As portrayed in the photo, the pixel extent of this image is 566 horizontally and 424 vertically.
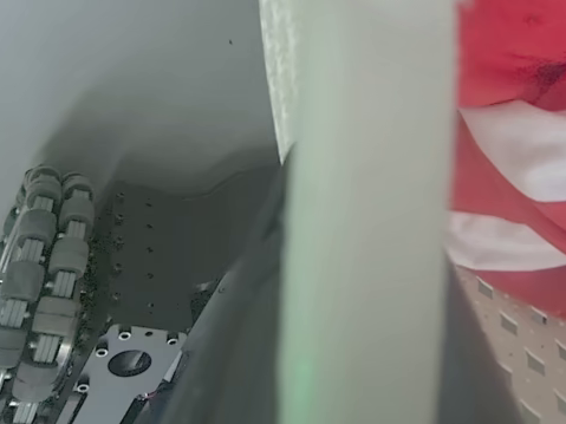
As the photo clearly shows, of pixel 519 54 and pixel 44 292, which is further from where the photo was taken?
pixel 44 292

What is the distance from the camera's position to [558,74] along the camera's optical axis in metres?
0.182

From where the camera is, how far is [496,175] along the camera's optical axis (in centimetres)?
19.1

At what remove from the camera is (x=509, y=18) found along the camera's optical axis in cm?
17.2

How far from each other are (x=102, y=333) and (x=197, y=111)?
0.163 m

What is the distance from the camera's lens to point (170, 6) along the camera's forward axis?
38.4cm

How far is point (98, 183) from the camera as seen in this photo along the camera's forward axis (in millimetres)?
462

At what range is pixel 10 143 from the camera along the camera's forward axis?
42.9 cm

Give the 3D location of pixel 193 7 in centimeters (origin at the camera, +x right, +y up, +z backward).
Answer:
(-6.2, 13.8, -38.6)

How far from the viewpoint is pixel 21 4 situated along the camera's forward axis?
1.211 ft

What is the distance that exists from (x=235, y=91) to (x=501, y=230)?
0.272 metres

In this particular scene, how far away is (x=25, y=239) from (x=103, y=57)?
0.127 metres

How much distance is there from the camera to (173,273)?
1.373 ft

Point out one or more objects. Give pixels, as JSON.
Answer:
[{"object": "grey roller wheel", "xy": [18, 333]}]

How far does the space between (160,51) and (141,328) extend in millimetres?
182

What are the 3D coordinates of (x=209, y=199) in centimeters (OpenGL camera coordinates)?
(-5.7, 1.1, -47.2)
